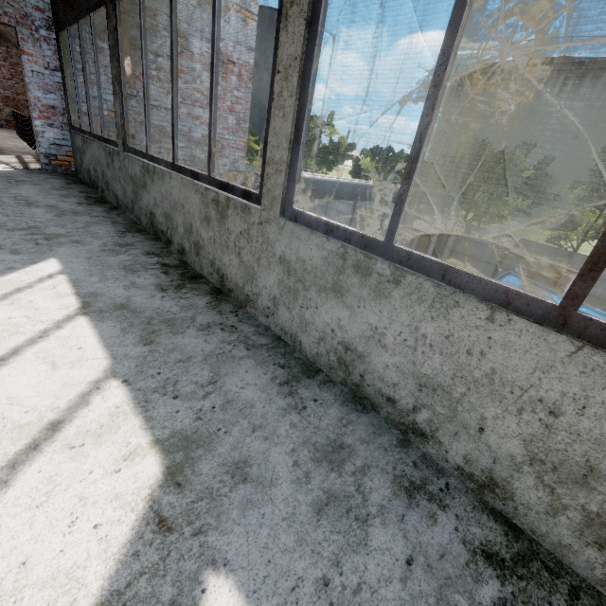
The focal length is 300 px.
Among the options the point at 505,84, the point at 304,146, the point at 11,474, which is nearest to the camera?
the point at 11,474

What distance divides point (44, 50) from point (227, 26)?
3.80 m

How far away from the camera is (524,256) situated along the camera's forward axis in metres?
17.4

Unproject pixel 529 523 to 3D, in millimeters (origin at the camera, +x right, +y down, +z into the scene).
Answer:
(898, 872, 1200)

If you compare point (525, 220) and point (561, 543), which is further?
point (525, 220)

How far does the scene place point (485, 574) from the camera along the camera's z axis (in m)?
1.06

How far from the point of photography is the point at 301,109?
5.48 ft

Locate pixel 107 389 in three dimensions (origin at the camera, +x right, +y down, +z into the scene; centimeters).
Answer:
(-96, 43, 149)

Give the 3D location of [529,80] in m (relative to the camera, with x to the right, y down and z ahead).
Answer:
(46.64, -45.66, 62.31)

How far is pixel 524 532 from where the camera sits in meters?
1.21

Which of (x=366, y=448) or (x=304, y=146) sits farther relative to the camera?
(x=304, y=146)

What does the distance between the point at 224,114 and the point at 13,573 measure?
8.97 meters

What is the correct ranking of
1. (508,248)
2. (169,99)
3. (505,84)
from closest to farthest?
(169,99) → (508,248) → (505,84)

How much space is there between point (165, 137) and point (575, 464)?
857 cm

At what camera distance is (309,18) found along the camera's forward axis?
152cm

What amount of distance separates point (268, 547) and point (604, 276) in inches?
826

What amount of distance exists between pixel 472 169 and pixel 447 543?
2295 centimetres

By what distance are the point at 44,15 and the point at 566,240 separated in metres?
26.2

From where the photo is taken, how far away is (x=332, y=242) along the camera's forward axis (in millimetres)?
1657

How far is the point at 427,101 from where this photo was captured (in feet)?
3.95

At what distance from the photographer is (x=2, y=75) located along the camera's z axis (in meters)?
11.6

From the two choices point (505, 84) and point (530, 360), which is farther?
point (505, 84)

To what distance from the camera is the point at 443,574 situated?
3.40ft
